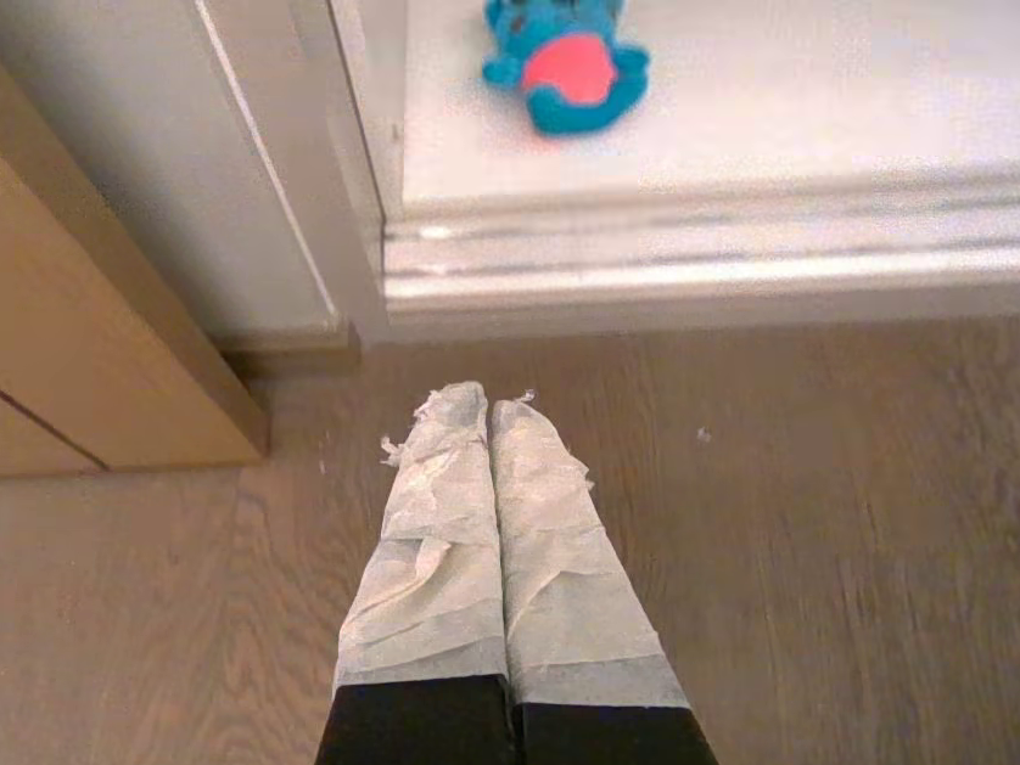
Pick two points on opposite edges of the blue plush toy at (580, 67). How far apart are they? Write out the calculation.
True span ≈ 14.5 cm
Edge pixels: (483, 67), (646, 67)
Span in the image = 646 - 483 = 163 px
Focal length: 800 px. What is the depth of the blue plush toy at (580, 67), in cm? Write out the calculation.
Distance from the camera = focal length * true span / span in the image = 800 * 14.5 / 163 = 71.2 cm
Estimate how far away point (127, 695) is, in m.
0.68
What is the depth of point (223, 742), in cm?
65.6
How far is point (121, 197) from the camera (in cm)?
54.6
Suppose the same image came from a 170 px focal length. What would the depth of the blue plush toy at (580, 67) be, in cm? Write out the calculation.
Distance from the camera = focal length * true span / span in the image = 170 * 14.5 / 163 = 15.1 cm
